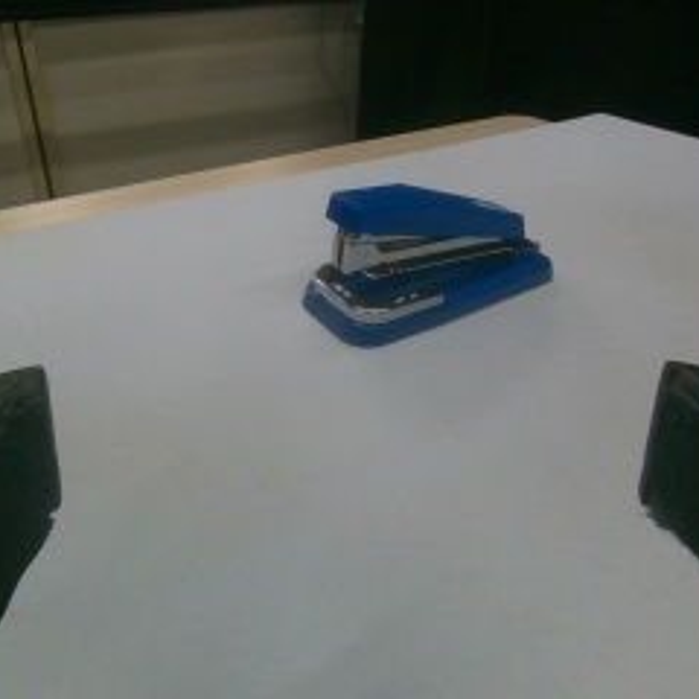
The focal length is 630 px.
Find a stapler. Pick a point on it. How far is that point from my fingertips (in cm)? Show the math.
Where the fingertips would meet: at (339, 391), depth ≈ 11.4 cm
Stapler: at (426, 260), depth ≈ 30.4 cm
Forward = object depth − fingertip depth = 30.4 − 11.4 = 19.0 cm
Right of the fingertips ≈ 5.8 cm
Down from the fingertips ≈ -5.0 cm
Total distance = √(forward² + right² + down²) = √(19.0² + 5.8² + (-5.0)²) = 20.5 cm
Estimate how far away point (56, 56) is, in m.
1.35
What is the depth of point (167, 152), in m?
1.59
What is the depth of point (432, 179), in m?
0.47
